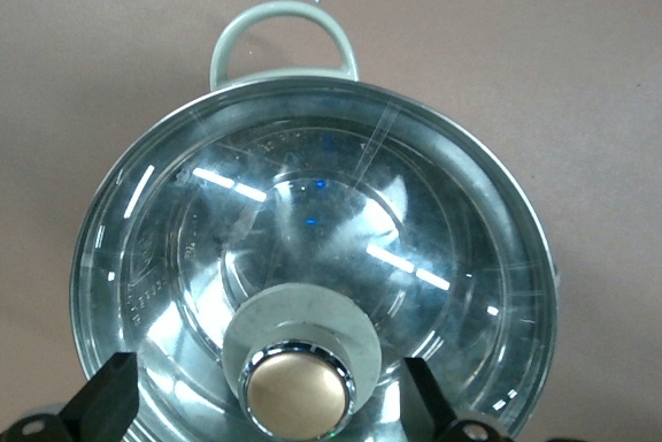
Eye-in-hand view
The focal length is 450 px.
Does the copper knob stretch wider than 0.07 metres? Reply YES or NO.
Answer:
NO
